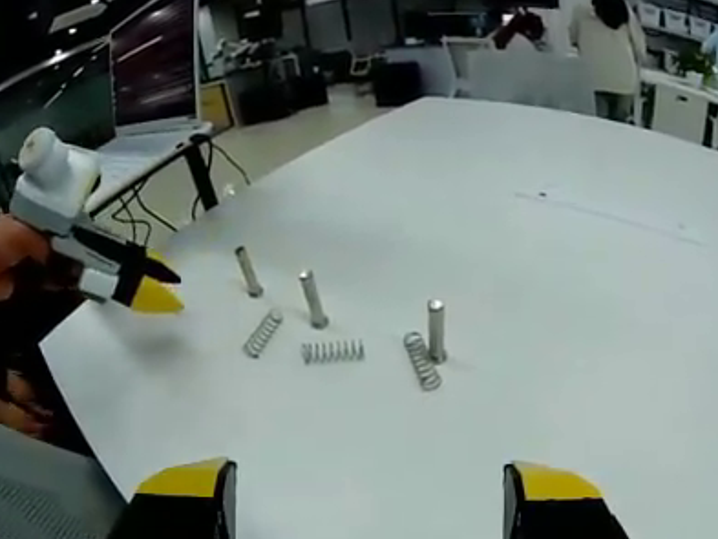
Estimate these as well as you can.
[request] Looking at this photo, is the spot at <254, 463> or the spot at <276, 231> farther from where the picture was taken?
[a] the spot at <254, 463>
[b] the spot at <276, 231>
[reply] [b] the spot at <276, 231>
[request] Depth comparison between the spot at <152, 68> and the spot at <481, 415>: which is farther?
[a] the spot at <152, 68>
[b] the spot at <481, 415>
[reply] [a] the spot at <152, 68>
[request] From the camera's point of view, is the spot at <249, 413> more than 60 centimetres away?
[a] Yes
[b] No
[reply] [b] No
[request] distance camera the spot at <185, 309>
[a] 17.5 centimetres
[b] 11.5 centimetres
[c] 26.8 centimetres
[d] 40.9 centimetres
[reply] [d] 40.9 centimetres
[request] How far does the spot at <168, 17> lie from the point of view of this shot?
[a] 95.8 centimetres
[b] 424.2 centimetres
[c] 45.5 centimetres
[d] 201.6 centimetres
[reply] [c] 45.5 centimetres
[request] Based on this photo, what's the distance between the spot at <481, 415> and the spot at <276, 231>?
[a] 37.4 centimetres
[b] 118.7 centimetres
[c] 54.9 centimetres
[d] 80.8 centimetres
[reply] [a] 37.4 centimetres
